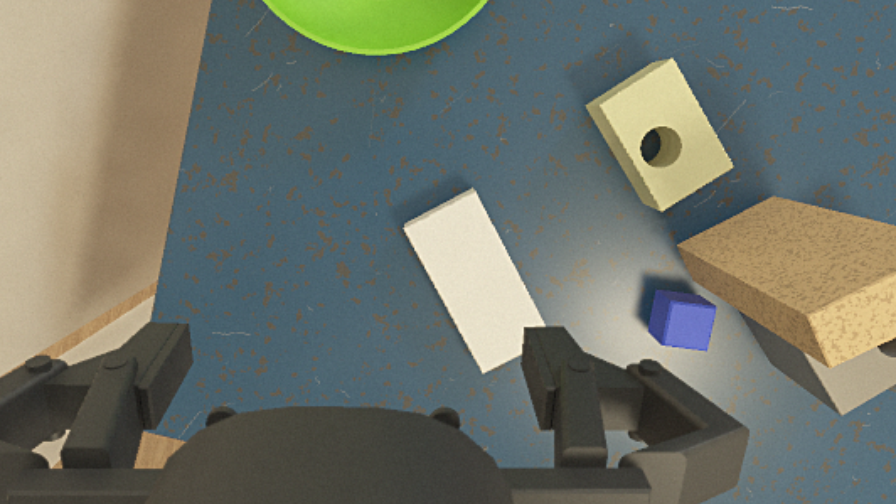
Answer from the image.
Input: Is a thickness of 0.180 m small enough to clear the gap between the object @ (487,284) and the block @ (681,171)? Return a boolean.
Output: false
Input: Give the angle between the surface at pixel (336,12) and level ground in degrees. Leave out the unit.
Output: 38
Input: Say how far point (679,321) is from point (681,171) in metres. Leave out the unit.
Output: 0.089
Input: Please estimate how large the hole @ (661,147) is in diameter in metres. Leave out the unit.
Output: 0.023
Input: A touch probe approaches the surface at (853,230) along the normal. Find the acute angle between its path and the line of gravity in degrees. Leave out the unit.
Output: 90
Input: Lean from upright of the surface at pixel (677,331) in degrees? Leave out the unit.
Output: 90
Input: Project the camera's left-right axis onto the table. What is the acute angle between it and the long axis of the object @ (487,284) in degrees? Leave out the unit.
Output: 62
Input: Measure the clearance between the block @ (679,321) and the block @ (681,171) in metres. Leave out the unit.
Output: 0.055
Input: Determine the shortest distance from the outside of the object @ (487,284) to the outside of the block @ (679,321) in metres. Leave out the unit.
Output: 0.063
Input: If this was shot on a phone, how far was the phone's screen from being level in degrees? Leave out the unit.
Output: 12
